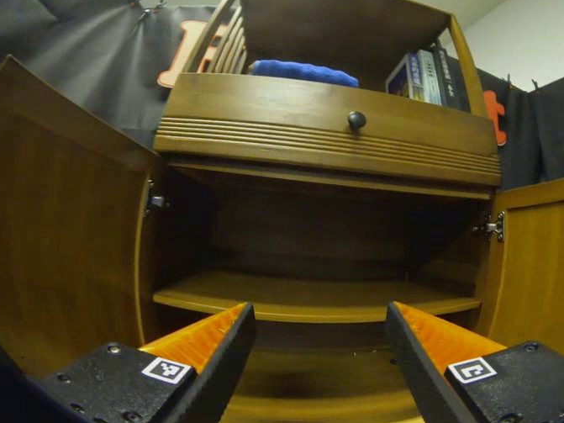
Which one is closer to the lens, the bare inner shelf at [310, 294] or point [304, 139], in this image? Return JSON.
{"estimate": "point [304, 139]"}
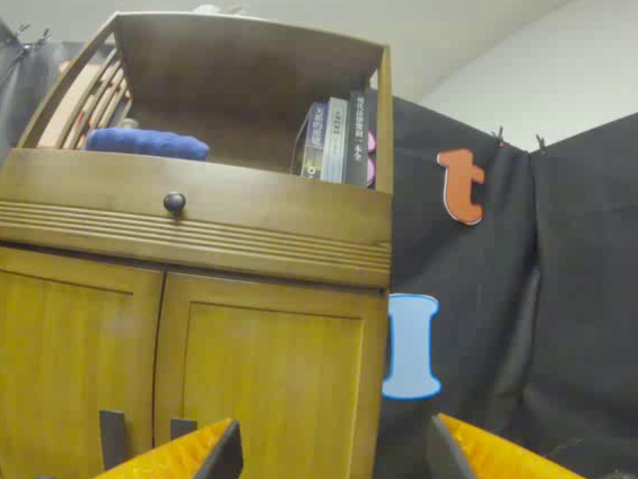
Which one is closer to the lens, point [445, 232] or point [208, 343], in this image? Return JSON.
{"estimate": "point [208, 343]"}
